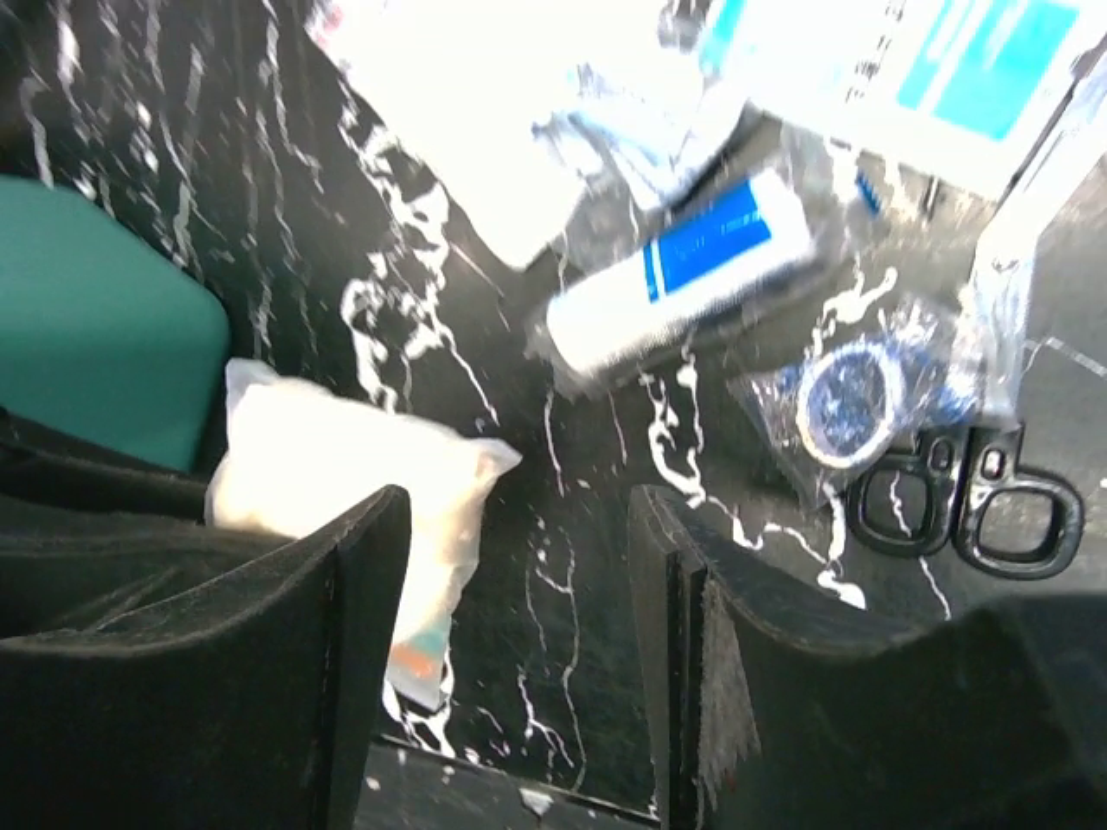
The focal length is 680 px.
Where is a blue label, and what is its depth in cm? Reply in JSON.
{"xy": [978, 70], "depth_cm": 18.5}
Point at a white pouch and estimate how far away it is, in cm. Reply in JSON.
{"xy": [308, 450], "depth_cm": 18.9}
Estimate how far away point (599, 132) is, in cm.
20.7
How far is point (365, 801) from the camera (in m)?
0.342
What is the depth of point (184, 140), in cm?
32.6
